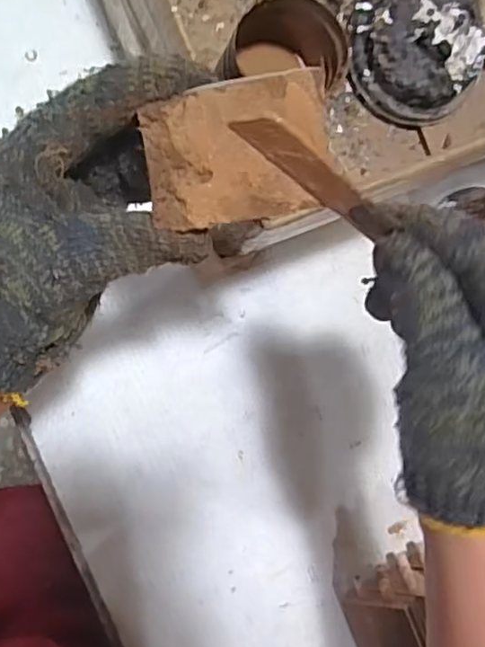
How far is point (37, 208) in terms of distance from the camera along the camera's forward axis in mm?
243

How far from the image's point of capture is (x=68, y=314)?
9.89 inches

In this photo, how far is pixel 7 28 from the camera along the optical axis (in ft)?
1.361

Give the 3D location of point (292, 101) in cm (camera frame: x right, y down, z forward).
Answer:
(1.7, -8.1, 23.3)

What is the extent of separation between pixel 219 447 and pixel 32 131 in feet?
0.905

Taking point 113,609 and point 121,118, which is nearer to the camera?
point 121,118

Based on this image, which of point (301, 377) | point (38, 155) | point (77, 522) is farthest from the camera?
point (301, 377)

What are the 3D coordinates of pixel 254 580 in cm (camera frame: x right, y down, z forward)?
(0.8, 19.4, 44.9)

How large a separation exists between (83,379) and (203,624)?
0.204 meters

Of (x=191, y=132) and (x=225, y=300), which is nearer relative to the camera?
(x=191, y=132)

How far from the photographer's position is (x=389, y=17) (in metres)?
0.455

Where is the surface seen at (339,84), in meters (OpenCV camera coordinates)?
(0.069, -0.174, 0.474)

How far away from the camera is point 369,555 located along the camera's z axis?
1.531 feet

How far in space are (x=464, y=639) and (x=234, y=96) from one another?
25.4cm

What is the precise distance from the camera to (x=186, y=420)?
440 millimetres

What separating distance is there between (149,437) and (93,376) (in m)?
0.060

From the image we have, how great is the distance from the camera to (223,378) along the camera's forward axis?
17.59 inches

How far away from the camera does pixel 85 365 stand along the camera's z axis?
0.423 meters

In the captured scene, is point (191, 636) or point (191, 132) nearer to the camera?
point (191, 132)

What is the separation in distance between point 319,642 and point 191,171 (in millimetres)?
385

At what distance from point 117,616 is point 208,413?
0.531ft

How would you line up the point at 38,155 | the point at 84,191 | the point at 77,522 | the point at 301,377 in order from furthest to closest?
1. the point at 301,377
2. the point at 77,522
3. the point at 84,191
4. the point at 38,155

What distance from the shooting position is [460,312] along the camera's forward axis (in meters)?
0.239
